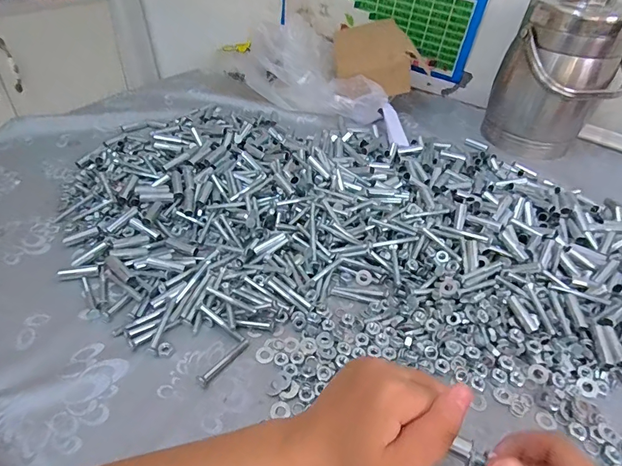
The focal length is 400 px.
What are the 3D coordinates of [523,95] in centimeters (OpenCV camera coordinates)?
(34.3, -22.2, 64.9)

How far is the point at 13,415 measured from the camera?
305mm

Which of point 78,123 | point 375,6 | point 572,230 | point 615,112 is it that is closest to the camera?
point 572,230

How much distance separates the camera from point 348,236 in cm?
45.4

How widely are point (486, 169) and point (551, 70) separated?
0.618 feet

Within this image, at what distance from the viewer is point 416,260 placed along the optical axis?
43.5cm

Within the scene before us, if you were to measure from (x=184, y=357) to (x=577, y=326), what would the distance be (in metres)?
0.368

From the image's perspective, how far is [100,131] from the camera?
63.7cm

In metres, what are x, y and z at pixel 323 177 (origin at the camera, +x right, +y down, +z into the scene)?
(0.017, -0.072, 0.519)

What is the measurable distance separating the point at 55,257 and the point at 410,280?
0.385 metres

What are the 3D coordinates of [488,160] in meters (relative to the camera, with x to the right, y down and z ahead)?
(0.267, -0.109, 0.602)

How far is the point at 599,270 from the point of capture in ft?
1.474

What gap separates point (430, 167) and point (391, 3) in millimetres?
464

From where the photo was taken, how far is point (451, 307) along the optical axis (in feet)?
1.294

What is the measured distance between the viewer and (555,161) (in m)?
0.676

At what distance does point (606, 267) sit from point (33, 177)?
72.7cm

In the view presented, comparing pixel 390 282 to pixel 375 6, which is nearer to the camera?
pixel 390 282

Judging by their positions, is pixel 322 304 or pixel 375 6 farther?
pixel 375 6

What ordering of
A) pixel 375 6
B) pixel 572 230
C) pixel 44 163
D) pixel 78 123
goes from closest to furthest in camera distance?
pixel 572 230
pixel 44 163
pixel 78 123
pixel 375 6

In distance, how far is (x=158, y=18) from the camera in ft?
4.483

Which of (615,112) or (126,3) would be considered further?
(126,3)

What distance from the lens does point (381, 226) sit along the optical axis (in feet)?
1.542

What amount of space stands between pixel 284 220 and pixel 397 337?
18.8cm
